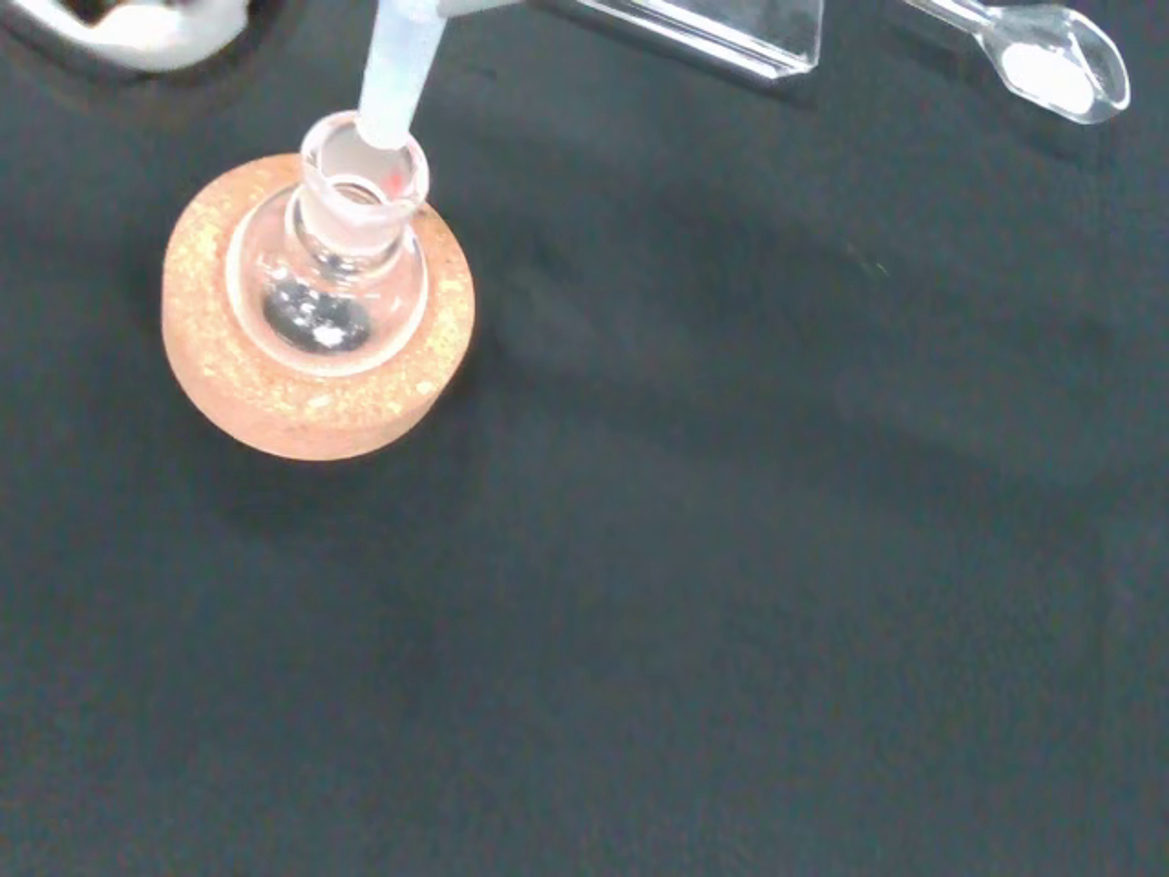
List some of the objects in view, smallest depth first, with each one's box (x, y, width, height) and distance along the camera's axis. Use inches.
round-bottom glass flask: [225, 111, 204, 265], 10.4 in
clear plastic spoon: [904, 0, 227, 124], 17.7 in

